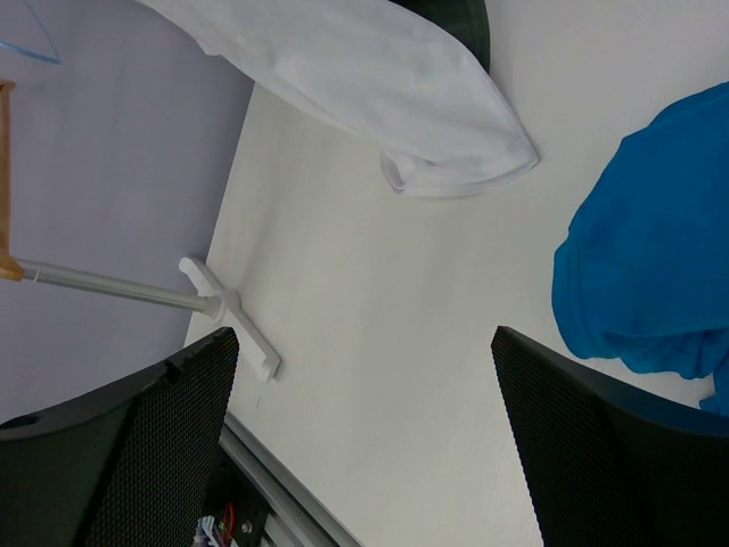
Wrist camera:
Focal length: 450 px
**Could you check which is nearer to the camera, the spot at pixel (273, 106) or the spot at pixel (564, 464)?**
the spot at pixel (564, 464)

**Let me know the depth of the spot at pixel (592, 491).**
8.4 centimetres

**Could you work out the distance between the spot at pixel (416, 131) and the spot at pixel (480, 190)?**
8.4 centimetres

**dist the spot at pixel (592, 491) to the spot at pixel (107, 505)?**
8.8 centimetres

**I need to know: is the spot at pixel (107, 505) over 10 centimetres from the camera? Return a boolean.**
false

